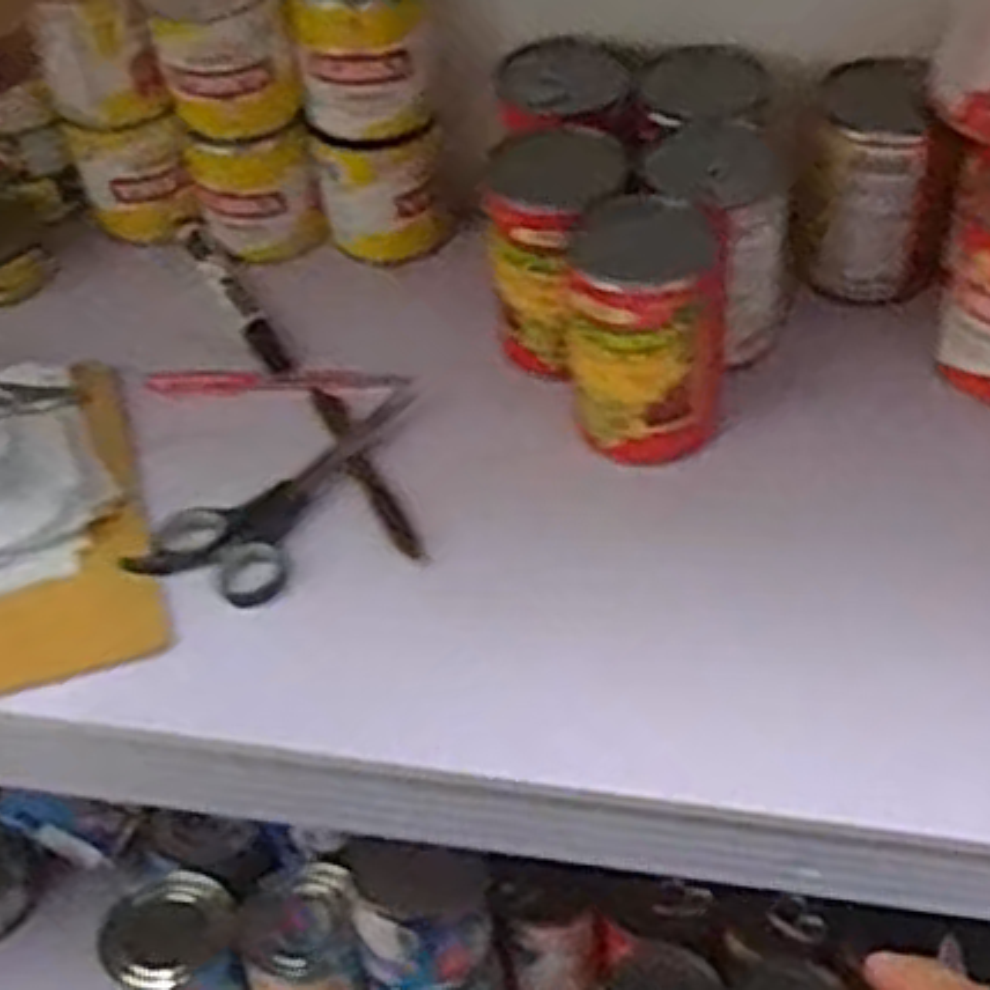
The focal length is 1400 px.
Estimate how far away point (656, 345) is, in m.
0.651
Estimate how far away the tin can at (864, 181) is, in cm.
76.5
